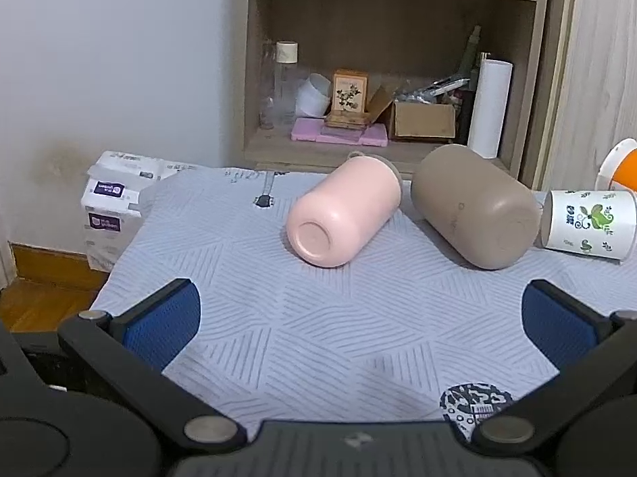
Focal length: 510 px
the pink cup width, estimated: 6.0 centimeters
